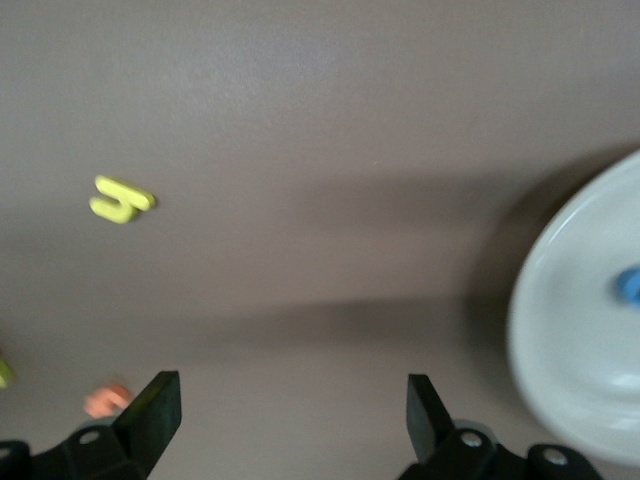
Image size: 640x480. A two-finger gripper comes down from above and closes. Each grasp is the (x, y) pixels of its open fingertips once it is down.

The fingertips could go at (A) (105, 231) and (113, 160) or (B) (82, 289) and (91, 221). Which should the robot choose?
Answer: A

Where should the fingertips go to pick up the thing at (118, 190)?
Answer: [[117, 235], [135, 168]]

